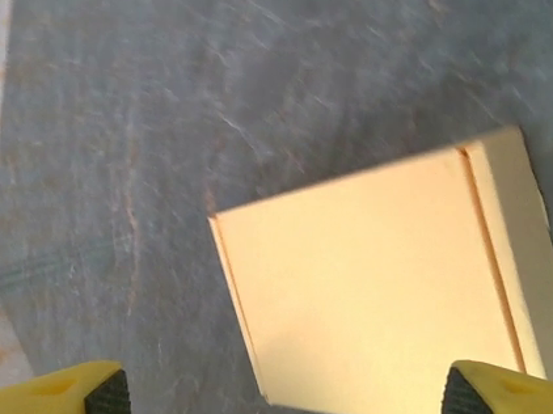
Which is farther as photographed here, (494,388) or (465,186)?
(465,186)

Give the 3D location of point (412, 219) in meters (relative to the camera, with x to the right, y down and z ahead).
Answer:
(0.049, 0.004, 0.183)

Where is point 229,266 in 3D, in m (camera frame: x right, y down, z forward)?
(-0.024, 0.031, 0.268)

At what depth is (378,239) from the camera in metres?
0.196

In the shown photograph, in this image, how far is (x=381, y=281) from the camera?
0.199 metres

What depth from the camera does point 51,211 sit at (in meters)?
0.552

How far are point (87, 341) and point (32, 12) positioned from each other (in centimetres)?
34.1

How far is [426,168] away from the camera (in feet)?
0.571

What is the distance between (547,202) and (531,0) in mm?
73

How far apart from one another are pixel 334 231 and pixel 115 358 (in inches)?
14.96

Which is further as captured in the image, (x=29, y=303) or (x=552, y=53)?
(x=29, y=303)

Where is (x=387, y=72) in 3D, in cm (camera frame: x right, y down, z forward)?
(4.9, -5.9, 22.3)

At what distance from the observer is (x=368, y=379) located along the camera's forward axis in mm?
215

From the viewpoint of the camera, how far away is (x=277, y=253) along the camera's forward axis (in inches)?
9.40

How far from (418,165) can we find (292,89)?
0.108m

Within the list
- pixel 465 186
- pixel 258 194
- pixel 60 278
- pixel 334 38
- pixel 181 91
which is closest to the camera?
pixel 465 186

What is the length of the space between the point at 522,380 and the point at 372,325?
0.128 m

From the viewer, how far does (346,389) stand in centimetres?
22.7

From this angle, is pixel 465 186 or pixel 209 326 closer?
pixel 465 186

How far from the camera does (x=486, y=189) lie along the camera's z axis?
16.4cm

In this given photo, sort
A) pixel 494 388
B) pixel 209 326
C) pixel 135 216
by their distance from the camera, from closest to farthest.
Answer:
pixel 494 388 < pixel 209 326 < pixel 135 216

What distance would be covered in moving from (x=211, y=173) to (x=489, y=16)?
195 millimetres

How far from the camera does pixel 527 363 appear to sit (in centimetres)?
16.6
